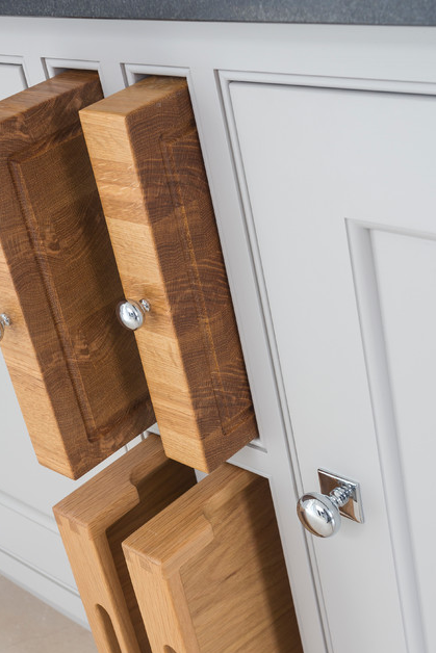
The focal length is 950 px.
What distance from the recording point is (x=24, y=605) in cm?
137

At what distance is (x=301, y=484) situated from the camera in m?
0.72

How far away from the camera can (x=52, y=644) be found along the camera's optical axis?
1293 millimetres

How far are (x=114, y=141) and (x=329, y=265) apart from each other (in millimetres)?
151

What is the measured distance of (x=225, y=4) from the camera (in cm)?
52

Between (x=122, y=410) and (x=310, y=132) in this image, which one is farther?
(x=122, y=410)

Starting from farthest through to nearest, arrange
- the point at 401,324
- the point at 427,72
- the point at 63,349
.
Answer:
the point at 63,349 > the point at 401,324 > the point at 427,72

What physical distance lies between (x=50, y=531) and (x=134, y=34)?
651 millimetres

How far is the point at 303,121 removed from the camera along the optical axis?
0.55 m

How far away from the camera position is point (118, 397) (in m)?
0.73

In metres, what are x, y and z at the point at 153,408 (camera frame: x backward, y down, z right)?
(-0.72, 0.06, -0.05)

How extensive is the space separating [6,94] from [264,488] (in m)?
0.38

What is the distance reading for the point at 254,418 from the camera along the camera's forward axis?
72 centimetres

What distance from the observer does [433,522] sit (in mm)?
636

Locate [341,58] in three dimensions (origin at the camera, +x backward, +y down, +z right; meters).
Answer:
(-0.51, -0.14, 0.07)

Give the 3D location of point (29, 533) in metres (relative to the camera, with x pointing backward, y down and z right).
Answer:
(-1.13, 0.25, -0.23)

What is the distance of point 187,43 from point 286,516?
36cm

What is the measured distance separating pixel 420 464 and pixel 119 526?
0.83 feet

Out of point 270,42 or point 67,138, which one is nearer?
point 270,42

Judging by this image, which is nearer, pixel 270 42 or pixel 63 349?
pixel 270 42

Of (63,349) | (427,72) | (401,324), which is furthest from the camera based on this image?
(63,349)

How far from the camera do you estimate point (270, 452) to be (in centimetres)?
72

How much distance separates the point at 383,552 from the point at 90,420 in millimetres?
234
